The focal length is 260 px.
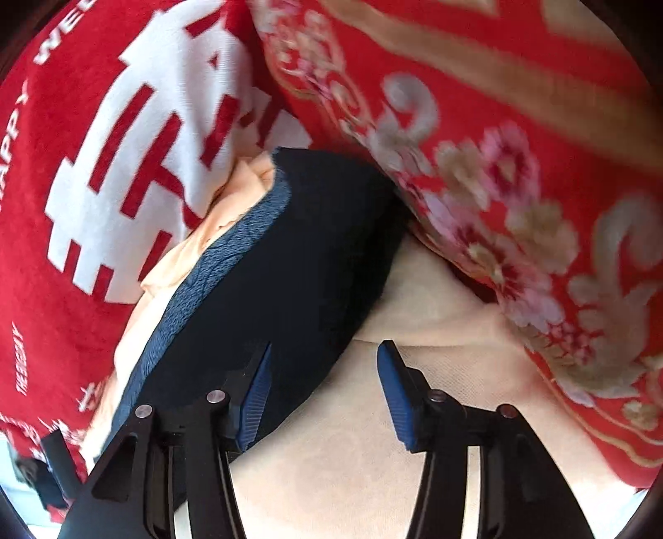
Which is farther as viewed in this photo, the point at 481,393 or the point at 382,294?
the point at 382,294

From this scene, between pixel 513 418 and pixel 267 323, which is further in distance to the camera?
pixel 267 323

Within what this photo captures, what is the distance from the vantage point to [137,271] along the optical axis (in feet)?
0.732

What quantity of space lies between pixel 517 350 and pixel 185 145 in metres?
0.271

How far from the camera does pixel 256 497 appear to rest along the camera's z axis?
0.144 m

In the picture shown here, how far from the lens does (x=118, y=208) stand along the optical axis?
16.9cm

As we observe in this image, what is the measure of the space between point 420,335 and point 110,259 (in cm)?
29.0

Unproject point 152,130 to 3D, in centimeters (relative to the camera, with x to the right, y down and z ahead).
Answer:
(-14.2, -12.3, 14.2)

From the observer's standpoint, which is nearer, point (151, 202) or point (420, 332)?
point (420, 332)

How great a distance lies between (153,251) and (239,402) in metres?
0.222

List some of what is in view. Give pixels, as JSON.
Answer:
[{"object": "red floral cushion", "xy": [518, 166]}, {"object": "pants", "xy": [298, 257]}, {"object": "cream sheet", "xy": [373, 456]}]

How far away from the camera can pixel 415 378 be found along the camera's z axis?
0.290 feet

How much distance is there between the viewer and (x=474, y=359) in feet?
0.382

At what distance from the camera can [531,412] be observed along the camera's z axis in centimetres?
9.0

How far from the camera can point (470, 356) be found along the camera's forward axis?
0.387ft

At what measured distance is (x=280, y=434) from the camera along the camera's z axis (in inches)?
6.13

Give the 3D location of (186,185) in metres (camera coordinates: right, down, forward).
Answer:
(-0.127, -0.086, 0.190)

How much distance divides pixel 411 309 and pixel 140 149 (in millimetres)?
239
